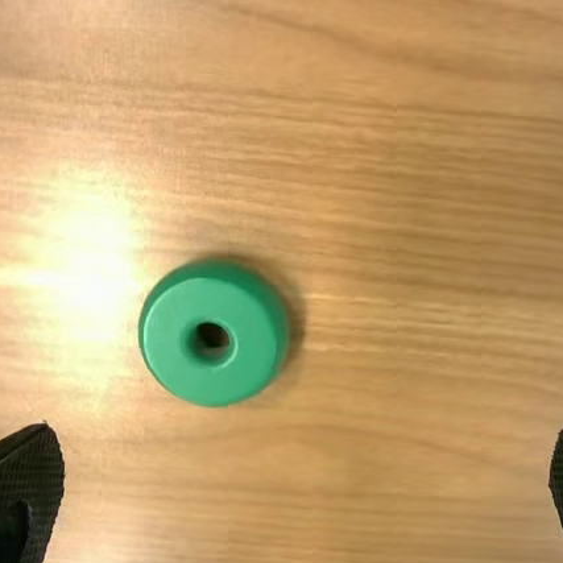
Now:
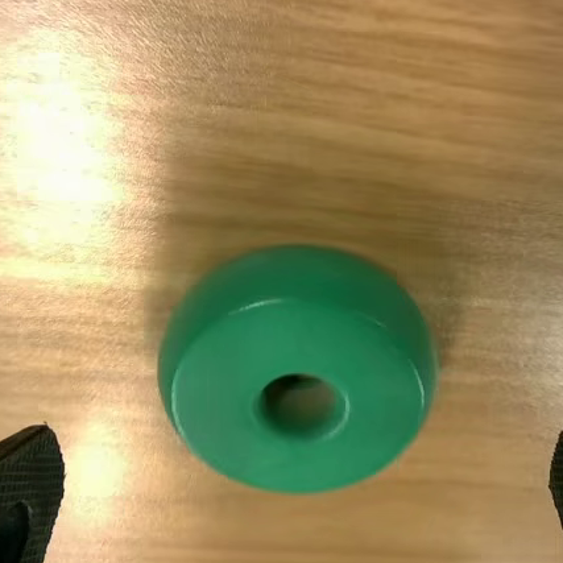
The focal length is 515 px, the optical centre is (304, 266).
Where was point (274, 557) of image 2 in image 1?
[212, 495]
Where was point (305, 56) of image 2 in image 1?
[213, 171]
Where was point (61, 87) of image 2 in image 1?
[102, 188]
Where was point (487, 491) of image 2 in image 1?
[346, 436]
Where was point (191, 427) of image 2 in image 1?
[152, 358]
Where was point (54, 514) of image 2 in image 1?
on the gripper
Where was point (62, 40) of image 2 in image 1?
[105, 167]
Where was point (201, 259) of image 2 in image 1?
[165, 273]
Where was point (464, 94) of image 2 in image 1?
[288, 187]
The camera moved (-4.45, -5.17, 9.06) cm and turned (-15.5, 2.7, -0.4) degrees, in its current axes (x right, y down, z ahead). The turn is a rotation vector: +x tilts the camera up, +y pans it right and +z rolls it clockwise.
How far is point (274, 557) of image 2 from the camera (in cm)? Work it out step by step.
Same point in image 1: (212, 495)
Lens distortion: small
Corrected for the turn = (212, 495) rotated by (15.5, -2.7, 0.4) degrees = (194, 343)
Parallax in y = 343 - 557 = -214 px
Pixels from centre = 343 - 266 = 77 px
Depth = (focal length · move down - pixels from centre · move ahead) / parallax = (515 · (-5.17) - 77 · 9.06) / (-214) = (-2662.55 - 697.62) / (-214) = -3360.17 / (-214) = 15.7 cm
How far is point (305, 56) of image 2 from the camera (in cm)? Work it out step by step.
Same point in image 1: (213, 171)
Lens distortion: small
Corrected for the turn = (213, 171) rotated by (15.5, -2.7, 0.4) degrees = (179, 13)
Parallax in x = 179 - 305 = -126 px
Pixels from centre = 179 - 304 = -125 px
Depth = (focal length · move right - pixels from centre · move ahead) / parallax = (515 · (-4.45) - (-125) · 9.06) / (-126) = (-2291.75 - (-1132.5)) / (-126) = -1159.25 / (-126) = 9.2 cm
